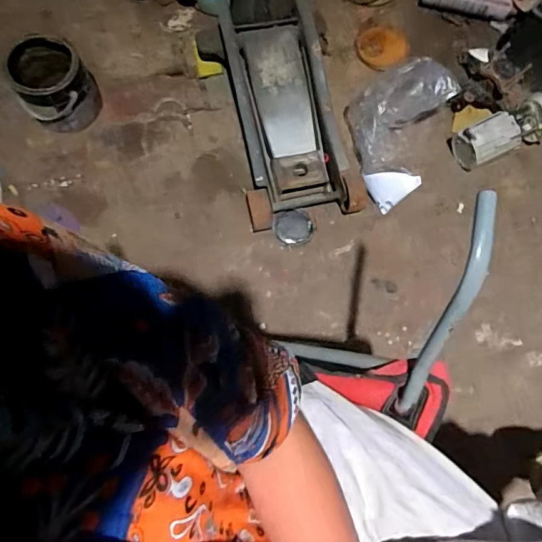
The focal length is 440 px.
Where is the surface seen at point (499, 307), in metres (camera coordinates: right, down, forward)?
(0.518, 0.083, 0.982)

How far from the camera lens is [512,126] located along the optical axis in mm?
1010

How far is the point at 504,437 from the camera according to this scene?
886 millimetres

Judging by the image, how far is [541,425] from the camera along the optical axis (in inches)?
35.85

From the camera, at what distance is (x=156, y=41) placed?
3.775 ft

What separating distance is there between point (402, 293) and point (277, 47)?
629mm

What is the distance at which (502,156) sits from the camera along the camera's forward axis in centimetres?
108.4

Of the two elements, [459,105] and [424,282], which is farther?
[459,105]

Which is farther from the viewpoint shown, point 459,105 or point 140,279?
point 459,105

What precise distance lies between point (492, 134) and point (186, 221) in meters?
0.748

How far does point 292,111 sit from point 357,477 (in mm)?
785

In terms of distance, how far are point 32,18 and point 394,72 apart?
3.186ft

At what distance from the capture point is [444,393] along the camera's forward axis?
0.518 metres

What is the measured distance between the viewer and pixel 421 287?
0.992 metres

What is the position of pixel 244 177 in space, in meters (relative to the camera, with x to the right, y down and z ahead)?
(-0.062, -0.222, 1.037)

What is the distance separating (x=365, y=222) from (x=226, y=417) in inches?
31.36

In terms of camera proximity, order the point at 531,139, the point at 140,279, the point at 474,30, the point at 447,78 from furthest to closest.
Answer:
1. the point at 474,30
2. the point at 531,139
3. the point at 447,78
4. the point at 140,279

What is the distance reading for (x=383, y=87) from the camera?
40.48 inches

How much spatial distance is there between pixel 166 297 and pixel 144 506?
4.63 inches

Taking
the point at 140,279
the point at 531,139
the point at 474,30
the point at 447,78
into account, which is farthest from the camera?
the point at 474,30

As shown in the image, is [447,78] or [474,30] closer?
[447,78]

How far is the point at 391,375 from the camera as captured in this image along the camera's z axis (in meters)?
0.547

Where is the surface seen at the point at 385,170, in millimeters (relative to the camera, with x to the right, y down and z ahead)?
(264, -232, 996)
